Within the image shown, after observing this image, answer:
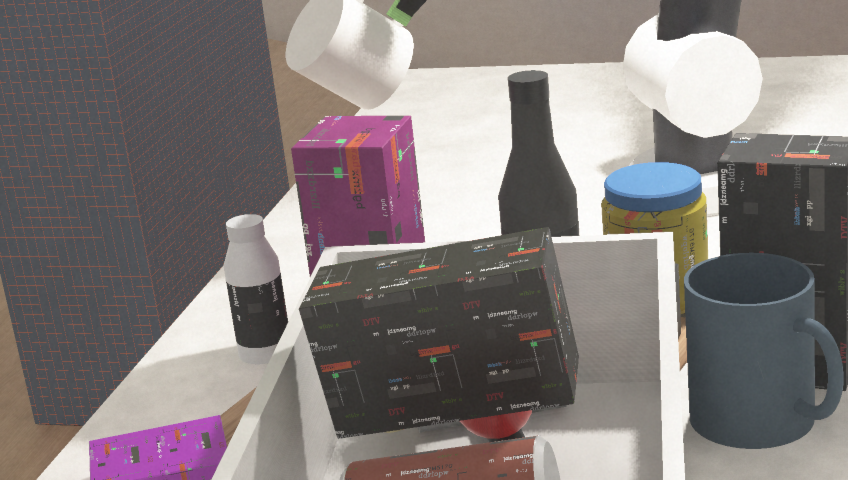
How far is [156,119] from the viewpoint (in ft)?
8.87

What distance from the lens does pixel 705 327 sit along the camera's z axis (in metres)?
1.01

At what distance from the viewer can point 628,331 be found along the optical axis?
110.5 cm

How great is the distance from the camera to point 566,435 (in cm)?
105.9

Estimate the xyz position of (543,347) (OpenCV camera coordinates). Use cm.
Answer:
(7.3, 6.6, 90.6)

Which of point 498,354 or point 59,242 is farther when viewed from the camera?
point 59,242

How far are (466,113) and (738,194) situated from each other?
0.77 m

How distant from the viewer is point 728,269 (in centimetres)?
106.6

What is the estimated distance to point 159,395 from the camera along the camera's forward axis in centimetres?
119.4

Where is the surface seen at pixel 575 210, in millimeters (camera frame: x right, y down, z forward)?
(115, -22, 1124)

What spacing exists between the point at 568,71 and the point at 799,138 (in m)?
0.85

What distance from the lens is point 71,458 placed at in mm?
1114

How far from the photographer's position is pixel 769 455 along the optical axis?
3.337ft

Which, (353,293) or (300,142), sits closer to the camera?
(353,293)

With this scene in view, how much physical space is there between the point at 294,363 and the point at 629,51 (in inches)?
24.25

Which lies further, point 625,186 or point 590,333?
point 625,186

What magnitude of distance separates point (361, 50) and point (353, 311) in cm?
43.4

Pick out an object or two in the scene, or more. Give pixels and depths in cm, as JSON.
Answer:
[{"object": "box", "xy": [442, 334], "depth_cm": 91.2}]
